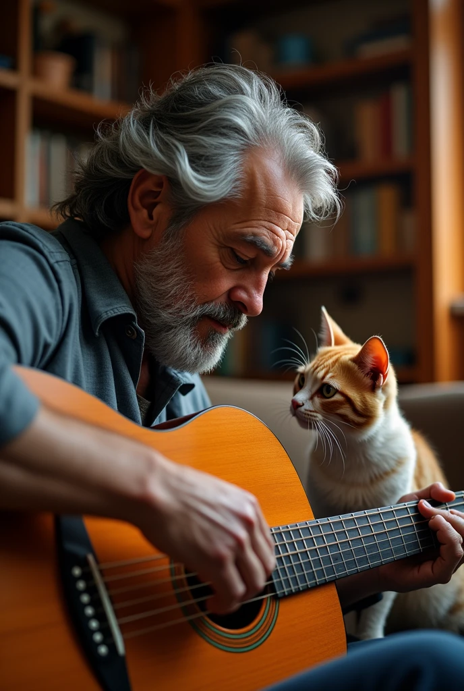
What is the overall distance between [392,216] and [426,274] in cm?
38

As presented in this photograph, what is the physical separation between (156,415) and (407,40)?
94.8 inches

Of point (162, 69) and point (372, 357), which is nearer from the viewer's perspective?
point (372, 357)

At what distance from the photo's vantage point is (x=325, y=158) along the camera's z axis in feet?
4.22

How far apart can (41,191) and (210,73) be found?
183 cm

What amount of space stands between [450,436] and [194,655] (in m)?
1.12

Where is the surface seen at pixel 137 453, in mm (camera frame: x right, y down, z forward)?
(-102, 117, 720)

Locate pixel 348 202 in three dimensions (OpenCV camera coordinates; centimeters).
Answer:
(55, -68, 316)

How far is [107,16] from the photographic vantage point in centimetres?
330

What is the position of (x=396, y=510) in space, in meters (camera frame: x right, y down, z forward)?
(0.27, 0.27, 1.08)

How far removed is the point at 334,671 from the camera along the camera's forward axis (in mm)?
680

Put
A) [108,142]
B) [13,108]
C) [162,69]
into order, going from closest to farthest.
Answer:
[108,142], [13,108], [162,69]

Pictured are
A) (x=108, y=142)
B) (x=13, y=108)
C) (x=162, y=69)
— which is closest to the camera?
(x=108, y=142)

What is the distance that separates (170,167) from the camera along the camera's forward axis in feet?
3.62

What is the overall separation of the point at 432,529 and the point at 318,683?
48 centimetres

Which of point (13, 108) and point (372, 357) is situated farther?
point (13, 108)

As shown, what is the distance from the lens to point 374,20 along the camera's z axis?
10.6ft

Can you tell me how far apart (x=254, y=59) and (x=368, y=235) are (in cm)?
102

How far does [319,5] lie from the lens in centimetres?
336

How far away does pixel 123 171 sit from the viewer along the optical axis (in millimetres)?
1197

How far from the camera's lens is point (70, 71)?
2.95 meters

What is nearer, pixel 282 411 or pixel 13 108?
pixel 282 411

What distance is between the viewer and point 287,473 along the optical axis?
3.33ft
